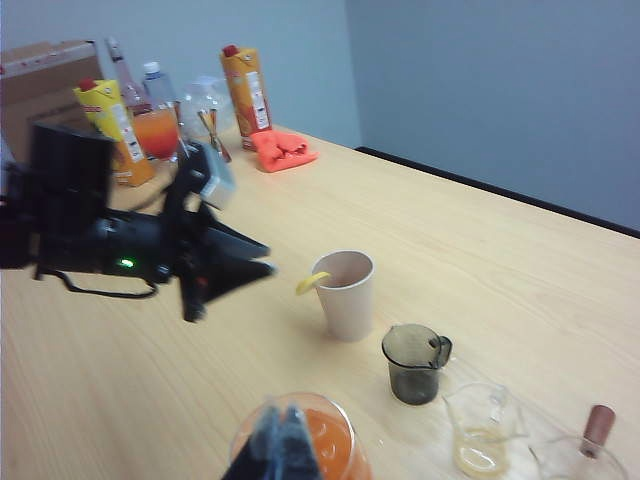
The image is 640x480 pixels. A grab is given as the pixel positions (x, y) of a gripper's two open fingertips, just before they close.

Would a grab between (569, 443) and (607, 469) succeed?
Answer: Yes

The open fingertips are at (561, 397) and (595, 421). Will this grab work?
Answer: No

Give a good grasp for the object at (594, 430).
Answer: [[567, 436], [617, 459]]

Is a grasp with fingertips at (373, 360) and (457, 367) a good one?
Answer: Yes

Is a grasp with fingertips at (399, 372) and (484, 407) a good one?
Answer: No

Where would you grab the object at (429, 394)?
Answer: [[374, 364], [458, 364]]

